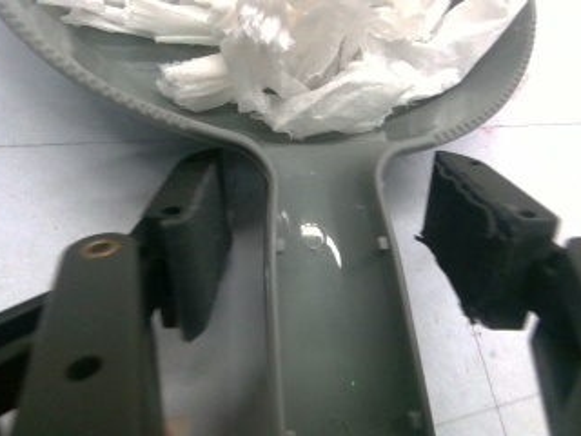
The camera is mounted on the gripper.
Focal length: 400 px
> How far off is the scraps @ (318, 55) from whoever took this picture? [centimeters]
10.7 cm.
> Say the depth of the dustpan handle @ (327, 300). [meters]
0.087 m.
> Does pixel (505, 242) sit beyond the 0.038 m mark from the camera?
Yes.
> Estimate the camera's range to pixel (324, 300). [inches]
3.4 in.
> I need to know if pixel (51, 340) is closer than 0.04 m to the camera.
No.
